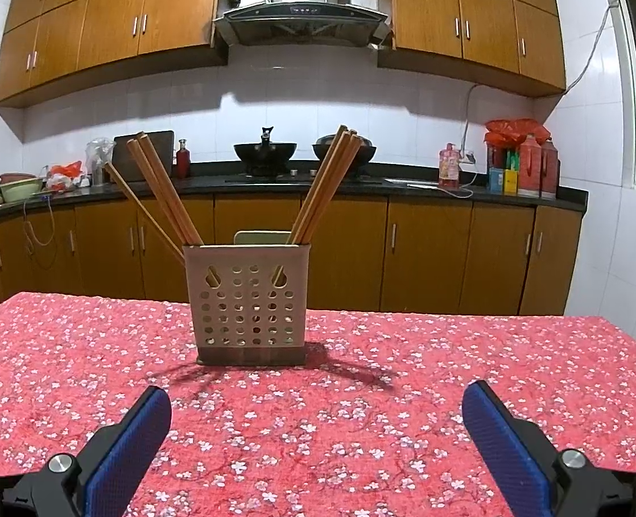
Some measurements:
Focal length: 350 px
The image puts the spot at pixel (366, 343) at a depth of 0.45 metres.
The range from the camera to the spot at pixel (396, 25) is 1.48 metres.
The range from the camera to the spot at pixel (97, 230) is 1.46 metres.
